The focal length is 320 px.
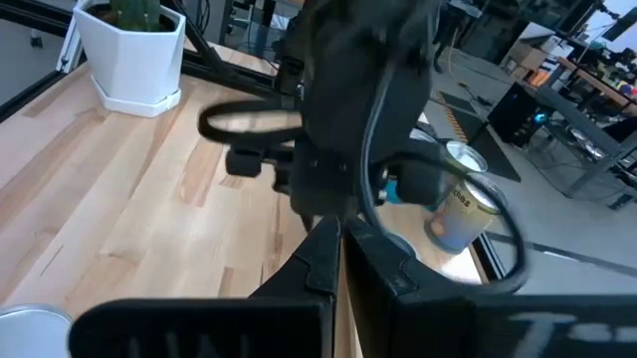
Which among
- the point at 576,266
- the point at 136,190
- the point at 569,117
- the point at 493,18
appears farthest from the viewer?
the point at 493,18

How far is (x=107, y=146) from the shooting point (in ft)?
1.483

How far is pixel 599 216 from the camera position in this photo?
8.890 ft

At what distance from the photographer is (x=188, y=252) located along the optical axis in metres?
0.373

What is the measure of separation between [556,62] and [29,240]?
4.321 m

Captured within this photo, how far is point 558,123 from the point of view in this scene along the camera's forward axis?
319.9cm

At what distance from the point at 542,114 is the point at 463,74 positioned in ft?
5.014

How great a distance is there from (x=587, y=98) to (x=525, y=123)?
1.955ft

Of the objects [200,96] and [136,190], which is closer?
[136,190]

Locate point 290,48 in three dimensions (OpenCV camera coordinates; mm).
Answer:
(-52, -245, 605)

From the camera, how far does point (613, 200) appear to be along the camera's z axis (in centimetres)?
303.1

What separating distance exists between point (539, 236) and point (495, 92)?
2678mm

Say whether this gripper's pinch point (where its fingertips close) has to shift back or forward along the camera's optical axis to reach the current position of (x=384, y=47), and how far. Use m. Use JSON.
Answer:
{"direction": "forward", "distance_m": 0.039}

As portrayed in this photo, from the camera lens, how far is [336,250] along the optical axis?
0.262 ft

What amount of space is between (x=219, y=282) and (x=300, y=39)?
1.443 ft

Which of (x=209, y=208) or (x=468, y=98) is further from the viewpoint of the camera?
(x=468, y=98)

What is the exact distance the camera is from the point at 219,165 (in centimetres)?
49.7

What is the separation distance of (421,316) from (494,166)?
3.110 meters

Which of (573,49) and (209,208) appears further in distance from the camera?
(573,49)

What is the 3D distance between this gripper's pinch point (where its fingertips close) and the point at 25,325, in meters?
0.217

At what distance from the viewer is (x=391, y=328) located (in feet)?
0.197

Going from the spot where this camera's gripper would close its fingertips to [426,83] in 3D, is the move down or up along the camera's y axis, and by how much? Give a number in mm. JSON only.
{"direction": "up", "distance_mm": 66}

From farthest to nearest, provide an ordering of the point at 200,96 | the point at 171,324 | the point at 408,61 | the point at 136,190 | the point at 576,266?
the point at 576,266 → the point at 200,96 → the point at 136,190 → the point at 408,61 → the point at 171,324

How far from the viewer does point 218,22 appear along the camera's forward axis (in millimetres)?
2236

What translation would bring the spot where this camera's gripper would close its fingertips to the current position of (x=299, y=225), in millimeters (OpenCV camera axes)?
(-37, 47, 349)

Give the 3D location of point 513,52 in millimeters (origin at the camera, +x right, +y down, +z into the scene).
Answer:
(2576, -1673, 4229)

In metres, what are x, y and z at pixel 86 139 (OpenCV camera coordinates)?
(-0.325, -0.055, 0.449)
